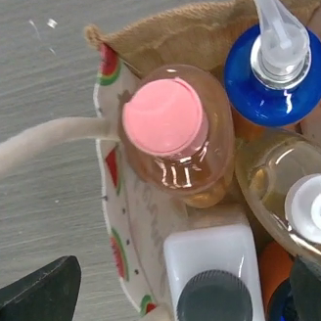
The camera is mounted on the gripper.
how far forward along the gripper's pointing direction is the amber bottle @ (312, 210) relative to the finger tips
2.3cm.

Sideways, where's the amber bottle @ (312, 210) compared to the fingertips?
Right by 5.3cm.

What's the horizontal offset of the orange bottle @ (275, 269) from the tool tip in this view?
Right by 5.7cm.

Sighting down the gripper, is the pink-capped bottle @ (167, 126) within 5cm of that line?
Yep.

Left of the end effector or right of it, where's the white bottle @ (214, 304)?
Right.

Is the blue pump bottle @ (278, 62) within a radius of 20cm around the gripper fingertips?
Yep.

